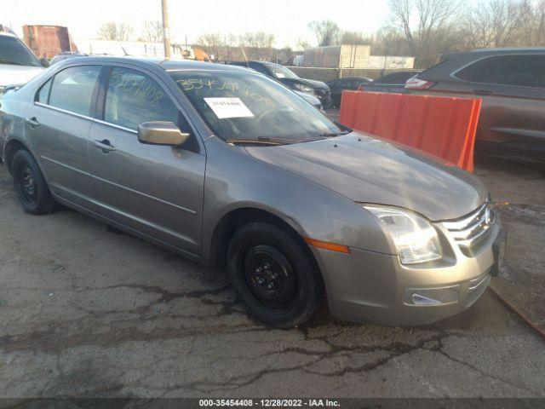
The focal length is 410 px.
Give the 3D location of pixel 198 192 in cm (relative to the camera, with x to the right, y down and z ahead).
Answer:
(-48, -8, 270)

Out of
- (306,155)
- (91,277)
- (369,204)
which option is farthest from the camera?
(91,277)

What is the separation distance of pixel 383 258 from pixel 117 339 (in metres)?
1.63

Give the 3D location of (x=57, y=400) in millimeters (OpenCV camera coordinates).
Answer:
(-1045, 954, 2012)

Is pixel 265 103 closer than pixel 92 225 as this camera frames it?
Yes

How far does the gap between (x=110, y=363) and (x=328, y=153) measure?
1.82 m

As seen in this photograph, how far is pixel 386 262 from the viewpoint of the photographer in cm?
214

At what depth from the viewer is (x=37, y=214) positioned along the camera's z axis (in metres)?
4.34

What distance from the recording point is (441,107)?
5355 mm

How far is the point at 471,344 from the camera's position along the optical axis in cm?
248

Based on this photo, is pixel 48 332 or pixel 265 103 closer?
pixel 48 332

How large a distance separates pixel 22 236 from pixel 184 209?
6.78ft

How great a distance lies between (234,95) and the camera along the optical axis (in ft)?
10.5

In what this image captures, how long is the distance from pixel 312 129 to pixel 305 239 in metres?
1.36

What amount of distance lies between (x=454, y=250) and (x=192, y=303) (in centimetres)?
173

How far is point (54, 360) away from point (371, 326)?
1.88m

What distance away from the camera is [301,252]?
7.59 ft

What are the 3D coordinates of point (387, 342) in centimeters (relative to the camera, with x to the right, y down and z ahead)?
(70, 83, 251)

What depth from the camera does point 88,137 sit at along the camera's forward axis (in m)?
3.40

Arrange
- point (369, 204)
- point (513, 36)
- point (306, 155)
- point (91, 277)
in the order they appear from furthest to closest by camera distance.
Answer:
1. point (513, 36)
2. point (91, 277)
3. point (306, 155)
4. point (369, 204)

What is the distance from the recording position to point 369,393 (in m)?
2.10

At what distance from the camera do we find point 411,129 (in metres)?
5.63

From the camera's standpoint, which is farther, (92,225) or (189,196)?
(92,225)
